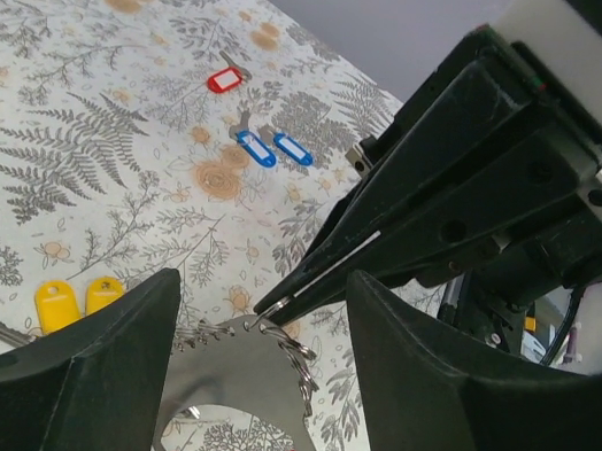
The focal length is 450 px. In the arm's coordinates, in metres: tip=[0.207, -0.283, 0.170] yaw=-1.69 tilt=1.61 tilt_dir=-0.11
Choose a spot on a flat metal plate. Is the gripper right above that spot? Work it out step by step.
Flat metal plate: pixel (236, 371)
Going straight down, the gripper lands at: (213, 337)
Error right in the image ≈ 0.013 m
Error up in the image ≈ -0.009 m
Image right, in the arm's axes = (cos(yaw), sin(yaw)) = (cos(-1.69), sin(-1.69)) = (-0.119, -0.993)
Image up, in the arm's axes = (-sin(yaw), cos(yaw)) = (0.993, -0.119)
Move = error right × image right + error up × image up = 0.013 × (-0.119, -0.993) + (-0.009) × (0.993, -0.119) = (-0.010, -0.012) m
Target = tip + move = (0.207, -0.283) + (-0.010, -0.012) = (0.197, -0.295) m
Length of the move = √((-0.010)² + (-0.012)²) = 0.016 m
Lined up (within 0.02 m)? 0.016 < 0.02, so yes
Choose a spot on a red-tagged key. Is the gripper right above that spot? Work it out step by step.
Red-tagged key: pixel (224, 78)
Going straight down, the gripper lands at: (213, 337)
Error right in the image ≈ 0.017 m
Error up in the image ≈ 0.356 m
Image right, in the arm's axes = (cos(yaw), sin(yaw)) = (cos(-1.69), sin(-1.69)) = (-0.119, -0.993)
Image up, in the arm's axes = (-sin(yaw), cos(yaw)) = (0.993, -0.119)
Move = error right × image right + error up × image up = 0.017 × (-0.119, -0.993) + 0.356 × (0.993, -0.119) = (0.351, -0.059) m
Target = tip + move = (0.207, -0.283) + (0.351, -0.059) = (0.558, -0.342) m
Length of the move = √(0.351² + (-0.059)²) = 0.356 m
Lined up (within 0.02 m)? 0.356 ≥ 0.02, so no
